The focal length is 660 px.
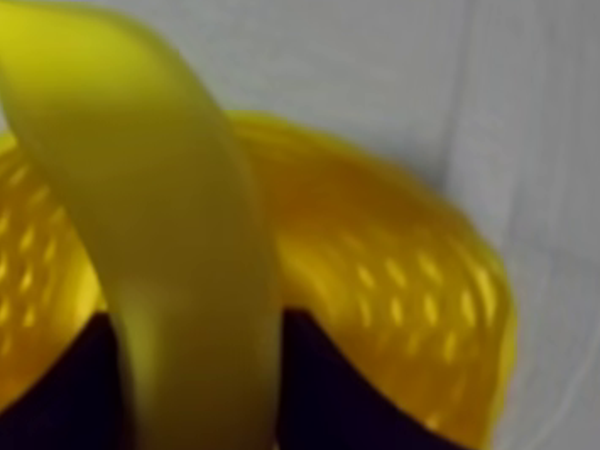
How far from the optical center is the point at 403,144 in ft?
1.032

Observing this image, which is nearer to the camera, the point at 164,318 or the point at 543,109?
the point at 164,318

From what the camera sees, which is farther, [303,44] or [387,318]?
[303,44]

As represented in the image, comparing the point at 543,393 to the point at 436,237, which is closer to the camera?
the point at 436,237

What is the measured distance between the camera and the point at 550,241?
32.5cm

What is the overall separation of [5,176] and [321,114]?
0.165m

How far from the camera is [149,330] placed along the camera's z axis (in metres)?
0.111

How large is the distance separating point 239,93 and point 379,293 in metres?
0.114

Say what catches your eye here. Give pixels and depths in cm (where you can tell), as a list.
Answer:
- yellow basket (399, 300): 24.9 cm
- yellow banana (144, 232)

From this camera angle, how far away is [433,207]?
0.663 ft

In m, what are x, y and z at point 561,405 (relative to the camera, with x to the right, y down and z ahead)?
(0.138, 0.093, 0.315)

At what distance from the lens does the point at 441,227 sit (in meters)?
0.206

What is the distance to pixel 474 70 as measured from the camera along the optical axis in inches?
12.96

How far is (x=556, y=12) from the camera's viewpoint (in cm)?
34.7

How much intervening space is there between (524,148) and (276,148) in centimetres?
18.5

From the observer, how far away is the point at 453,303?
0.224 metres

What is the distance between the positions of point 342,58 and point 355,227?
0.113 metres

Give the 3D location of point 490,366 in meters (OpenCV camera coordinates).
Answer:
(0.064, 0.046, 0.208)
